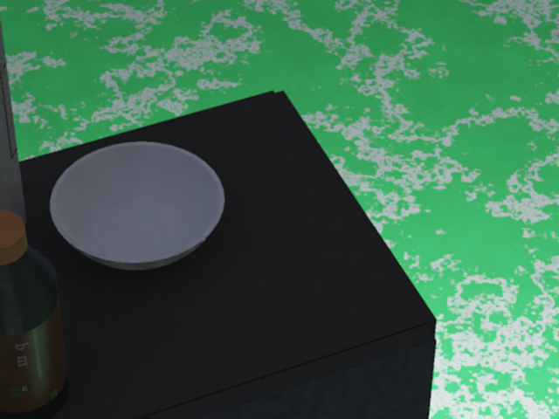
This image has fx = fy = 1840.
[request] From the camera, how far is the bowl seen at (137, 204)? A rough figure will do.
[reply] 1211 millimeters
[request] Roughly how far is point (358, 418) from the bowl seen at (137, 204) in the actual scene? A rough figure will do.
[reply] 204 millimeters
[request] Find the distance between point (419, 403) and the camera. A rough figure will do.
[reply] 1172 millimeters
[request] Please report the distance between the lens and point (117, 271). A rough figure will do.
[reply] 1173 millimeters
